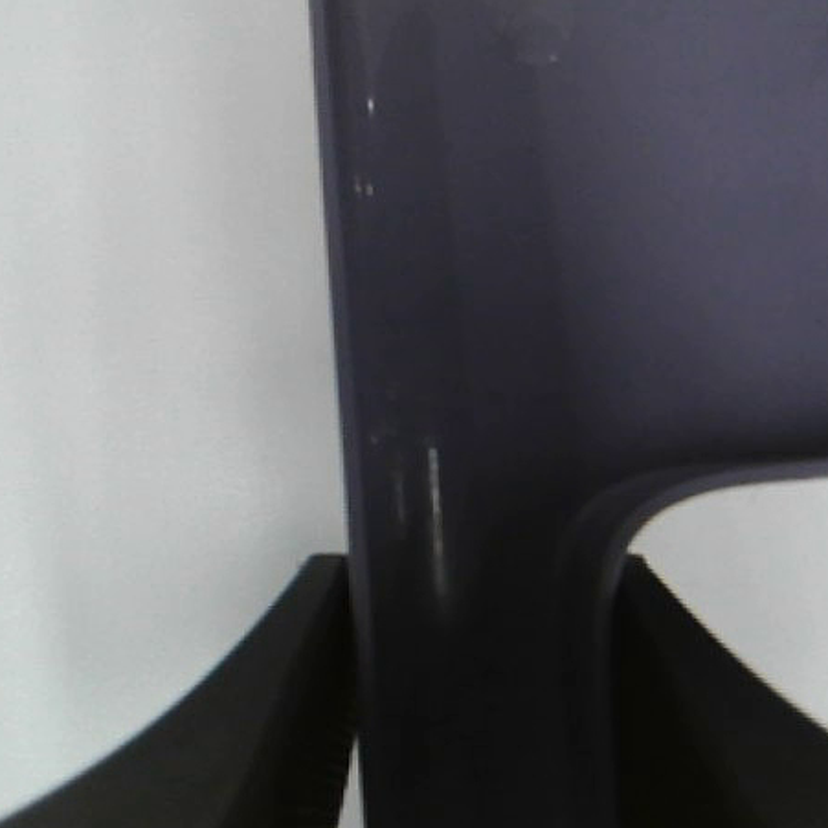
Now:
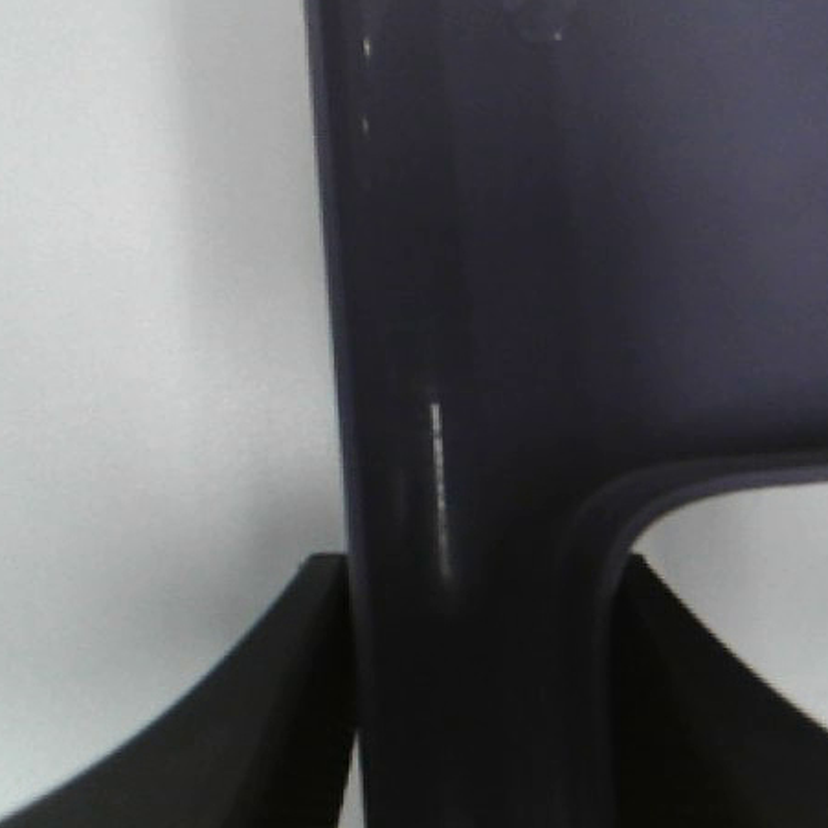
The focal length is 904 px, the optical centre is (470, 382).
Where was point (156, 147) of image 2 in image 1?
[187, 255]
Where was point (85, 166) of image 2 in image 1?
[132, 268]
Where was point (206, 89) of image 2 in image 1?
[226, 213]
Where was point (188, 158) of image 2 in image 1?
[210, 264]
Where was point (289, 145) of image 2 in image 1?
[287, 256]
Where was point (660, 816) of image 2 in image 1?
on the gripper
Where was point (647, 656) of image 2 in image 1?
on the gripper
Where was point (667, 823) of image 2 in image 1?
on the gripper
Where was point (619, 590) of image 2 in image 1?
on the gripper
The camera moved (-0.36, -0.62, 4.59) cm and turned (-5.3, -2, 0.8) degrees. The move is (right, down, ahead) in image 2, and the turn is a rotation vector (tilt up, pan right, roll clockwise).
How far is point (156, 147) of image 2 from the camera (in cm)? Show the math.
In image 1: (187, 255)
Lens distortion: small
With the camera's turn undone = (187, 255) rotated by (5.3, 2, -0.8) degrees = (214, 174)
Shift in x = 214 - 156 = 58 px
Pixels from centre = 214 - 470 = -256 px
Depth = (focal length × move right - pixels from centre × move ahead) / shift = (904 × (-0.36) - (-256) × 4.59) / 58 = (-325.44 - (-1175.04)) / 58 = 849.6 / 58 = 14.6 cm
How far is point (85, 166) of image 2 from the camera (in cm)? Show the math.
In image 1: (132, 268)
Lens distortion: small
With the camera's turn undone = (132, 268) rotated by (5.3, 2, -0.8) degrees = (160, 188)
Shift in x = 160 - 85 = 75 px
Pixels from centre = 160 - 470 = -310 px
Depth = (focal length × move right - pixels from centre × move ahead) / shift = (904 × (-0.36) - (-310) × 4.59) / 75 = (-325.44 - (-1422.9)) / 75 = 1097.46 / 75 = 14.6 cm
